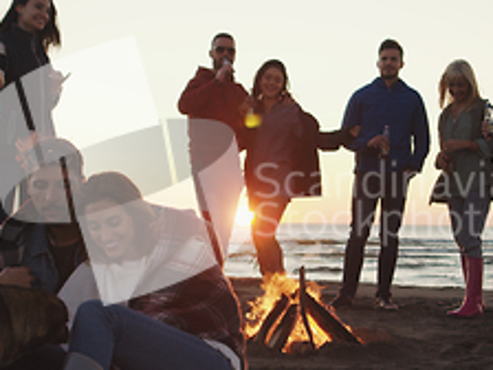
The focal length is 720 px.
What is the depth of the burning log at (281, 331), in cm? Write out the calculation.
Edges: (296, 303), (273, 351)
True size ≈ 38.3 cm
Size in the image = sqrt((296 - 273)^2 + (351 - 303)^2) = 53 px
Depth = focal length * true size / size in the image = 720 * 38.3 / 53 = 520.3 cm
